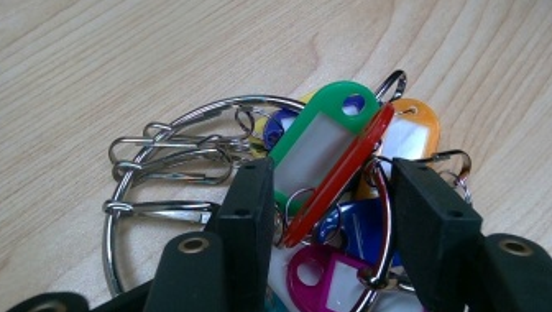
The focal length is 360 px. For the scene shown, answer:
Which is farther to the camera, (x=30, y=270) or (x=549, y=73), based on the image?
(x=549, y=73)

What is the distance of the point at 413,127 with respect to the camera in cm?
10.3

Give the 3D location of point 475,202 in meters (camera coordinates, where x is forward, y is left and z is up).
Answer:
(0.116, -0.068, -0.016)

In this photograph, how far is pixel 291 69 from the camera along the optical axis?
144 mm

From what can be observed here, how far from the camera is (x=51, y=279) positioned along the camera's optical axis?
0.109 metres

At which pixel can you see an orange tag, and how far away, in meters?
[418,132], 0.103 meters

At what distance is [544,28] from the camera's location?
6.05 inches

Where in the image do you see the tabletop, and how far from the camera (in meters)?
[114, 45], 0.153 meters

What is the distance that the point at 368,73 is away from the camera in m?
0.143

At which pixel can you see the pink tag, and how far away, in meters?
(360, 298), 0.088 meters

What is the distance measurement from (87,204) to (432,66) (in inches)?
5.47

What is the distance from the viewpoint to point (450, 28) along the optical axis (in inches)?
6.07

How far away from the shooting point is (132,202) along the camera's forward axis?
11.6 centimetres

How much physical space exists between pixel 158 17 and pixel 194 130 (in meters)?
0.062

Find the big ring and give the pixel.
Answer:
[117,234]

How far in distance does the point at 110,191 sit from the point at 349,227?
0.080 metres

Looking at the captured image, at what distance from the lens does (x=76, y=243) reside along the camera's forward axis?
114mm

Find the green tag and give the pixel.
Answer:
[319,138]

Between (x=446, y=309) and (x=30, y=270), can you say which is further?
(x=30, y=270)

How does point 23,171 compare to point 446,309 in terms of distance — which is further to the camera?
point 23,171

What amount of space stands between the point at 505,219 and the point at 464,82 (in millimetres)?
57

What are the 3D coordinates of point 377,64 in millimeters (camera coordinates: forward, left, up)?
(145, -41, 37)
